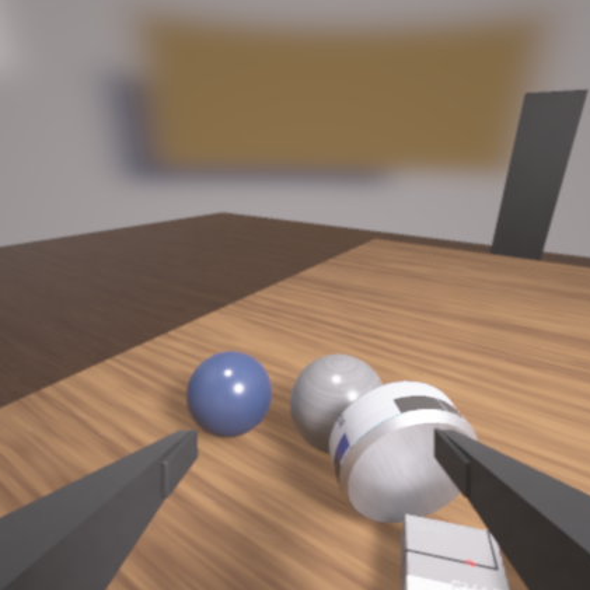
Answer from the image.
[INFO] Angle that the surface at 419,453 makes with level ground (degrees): 90
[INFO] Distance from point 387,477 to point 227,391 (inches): 4.7
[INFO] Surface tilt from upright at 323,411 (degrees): 26
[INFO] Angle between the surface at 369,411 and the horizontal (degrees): 34
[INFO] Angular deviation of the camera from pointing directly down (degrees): 69
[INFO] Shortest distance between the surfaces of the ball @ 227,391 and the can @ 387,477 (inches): 2.6
